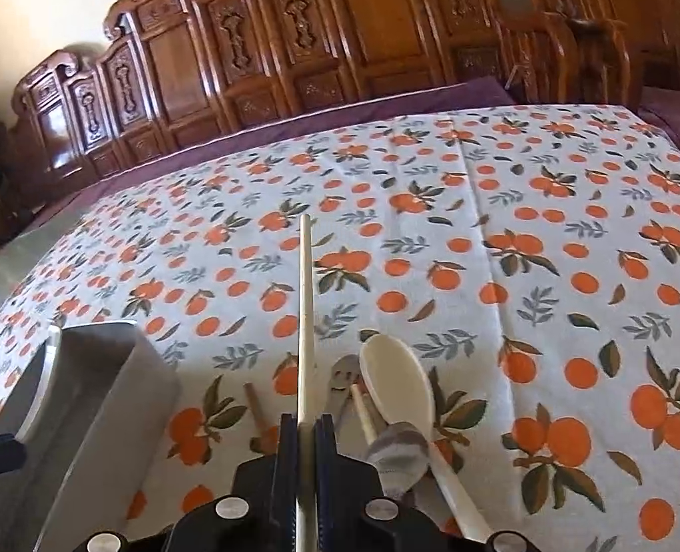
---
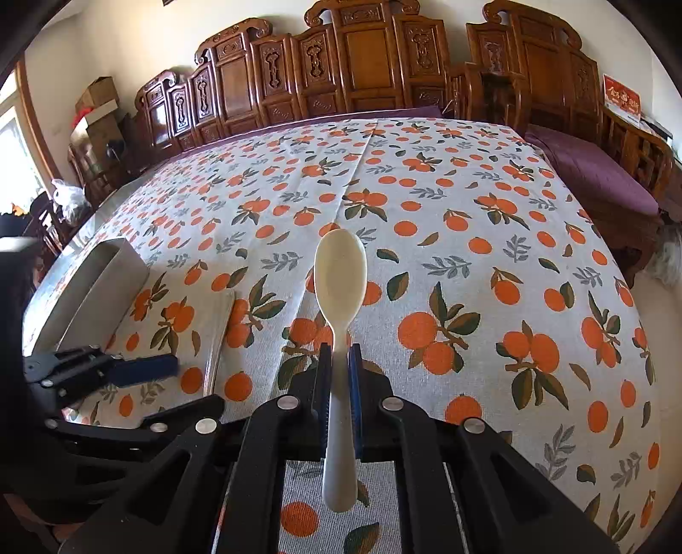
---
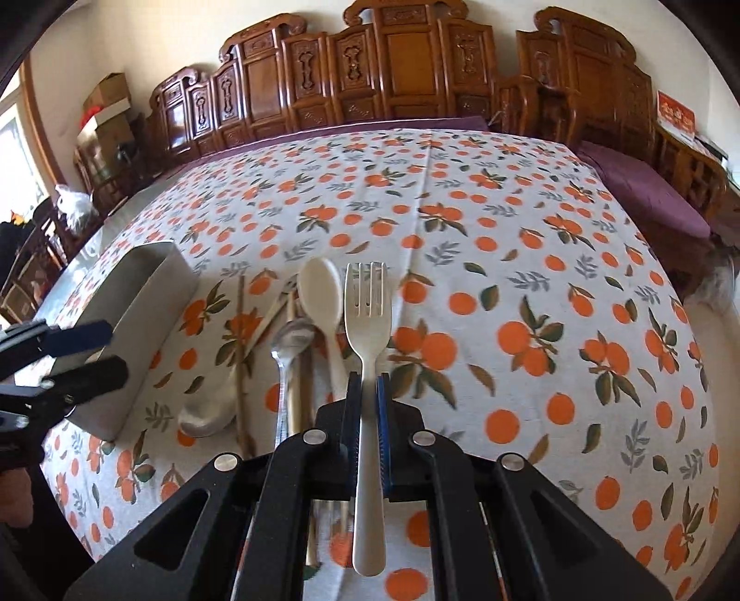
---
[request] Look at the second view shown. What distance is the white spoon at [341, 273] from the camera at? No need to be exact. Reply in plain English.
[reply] The camera depth at the white spoon at [341, 273] is 152 mm.
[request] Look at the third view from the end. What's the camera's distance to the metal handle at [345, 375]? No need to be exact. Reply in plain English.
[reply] The depth of the metal handle at [345, 375] is 238 mm.
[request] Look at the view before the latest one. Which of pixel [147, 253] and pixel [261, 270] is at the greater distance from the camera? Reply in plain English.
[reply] Between pixel [147, 253] and pixel [261, 270], the greater distance from the camera belongs to pixel [147, 253].
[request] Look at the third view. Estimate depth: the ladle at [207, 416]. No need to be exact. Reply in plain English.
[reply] The ladle at [207, 416] is at a depth of 160 mm.
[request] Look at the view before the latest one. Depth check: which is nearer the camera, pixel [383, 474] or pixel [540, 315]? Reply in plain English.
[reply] Of pixel [383, 474] and pixel [540, 315], the lower depth value goes to pixel [383, 474].
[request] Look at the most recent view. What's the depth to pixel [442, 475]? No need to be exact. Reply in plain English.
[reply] The range from the camera to pixel [442, 475] is 62 mm.
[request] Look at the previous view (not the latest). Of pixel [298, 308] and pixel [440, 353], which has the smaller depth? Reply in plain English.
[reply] Out of pixel [298, 308] and pixel [440, 353], closest to the camera is pixel [440, 353].
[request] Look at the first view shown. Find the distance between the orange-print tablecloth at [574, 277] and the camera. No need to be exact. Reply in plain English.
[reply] The distance between the lens and the orange-print tablecloth at [574, 277] is 253 mm.
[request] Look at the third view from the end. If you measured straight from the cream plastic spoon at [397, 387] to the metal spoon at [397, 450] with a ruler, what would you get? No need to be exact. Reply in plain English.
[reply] A straight line from the cream plastic spoon at [397, 387] to the metal spoon at [397, 450] would be 34 mm long.
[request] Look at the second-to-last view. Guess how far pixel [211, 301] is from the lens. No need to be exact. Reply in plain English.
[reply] Pixel [211, 301] appears at a camera distance of 206 mm.
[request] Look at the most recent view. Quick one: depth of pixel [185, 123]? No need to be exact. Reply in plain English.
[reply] The depth of pixel [185, 123] is 1171 mm.
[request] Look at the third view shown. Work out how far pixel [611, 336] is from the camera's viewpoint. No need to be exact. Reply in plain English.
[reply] By my estimate, pixel [611, 336] is 157 mm from the camera.
